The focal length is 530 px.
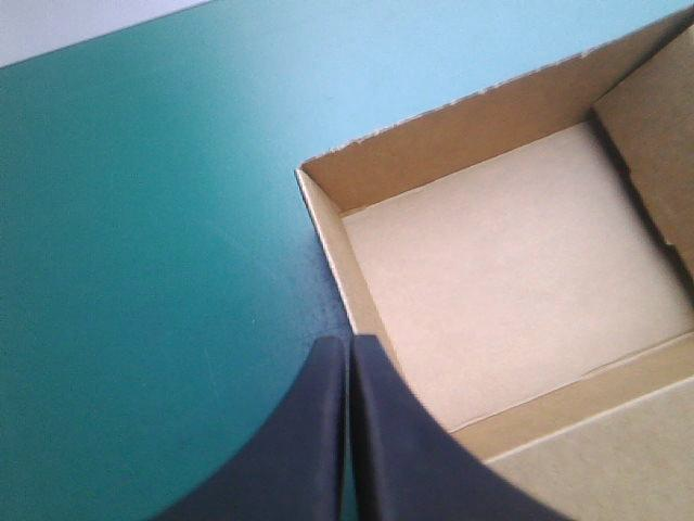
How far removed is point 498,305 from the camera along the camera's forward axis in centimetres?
39.4

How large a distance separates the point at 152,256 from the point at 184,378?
0.336ft

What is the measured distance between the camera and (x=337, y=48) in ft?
1.569

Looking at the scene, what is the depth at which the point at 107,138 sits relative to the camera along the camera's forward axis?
1.563ft

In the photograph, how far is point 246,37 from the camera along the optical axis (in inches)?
19.37

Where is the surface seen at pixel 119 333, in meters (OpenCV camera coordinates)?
(-0.174, 0.078, 0.422)

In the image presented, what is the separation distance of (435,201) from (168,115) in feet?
0.809

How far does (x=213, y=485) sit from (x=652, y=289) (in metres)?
0.395

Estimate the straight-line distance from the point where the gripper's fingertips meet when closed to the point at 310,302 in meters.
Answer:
0.295

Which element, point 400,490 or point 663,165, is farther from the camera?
point 663,165

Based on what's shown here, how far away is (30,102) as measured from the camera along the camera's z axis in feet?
1.627

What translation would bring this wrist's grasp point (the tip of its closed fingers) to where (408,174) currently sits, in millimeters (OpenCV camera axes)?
(45, -74, 260)

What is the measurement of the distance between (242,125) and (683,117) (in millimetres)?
324

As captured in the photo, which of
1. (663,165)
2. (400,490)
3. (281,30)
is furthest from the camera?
(281,30)

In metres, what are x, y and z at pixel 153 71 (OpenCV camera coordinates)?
(-0.172, -0.148, 0.492)

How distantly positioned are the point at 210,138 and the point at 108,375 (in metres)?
0.208

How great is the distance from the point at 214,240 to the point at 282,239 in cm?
5.6

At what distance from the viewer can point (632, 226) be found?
0.398 meters

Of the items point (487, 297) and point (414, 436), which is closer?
point (414, 436)

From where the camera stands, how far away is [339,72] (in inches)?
18.54

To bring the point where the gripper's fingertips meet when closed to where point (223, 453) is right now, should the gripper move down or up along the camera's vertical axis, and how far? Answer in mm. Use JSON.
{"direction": "down", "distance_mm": 126}

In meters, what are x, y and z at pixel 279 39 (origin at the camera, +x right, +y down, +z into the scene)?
(-0.057, -0.176, 0.488)

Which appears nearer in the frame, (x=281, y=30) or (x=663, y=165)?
(x=663, y=165)

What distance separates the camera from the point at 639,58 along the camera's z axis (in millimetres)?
329

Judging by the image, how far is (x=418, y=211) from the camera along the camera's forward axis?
418mm

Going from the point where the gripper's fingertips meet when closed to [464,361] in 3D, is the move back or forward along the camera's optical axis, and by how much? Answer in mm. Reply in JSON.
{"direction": "forward", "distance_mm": 265}

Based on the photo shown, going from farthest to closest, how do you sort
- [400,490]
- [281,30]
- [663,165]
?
[281,30]
[663,165]
[400,490]
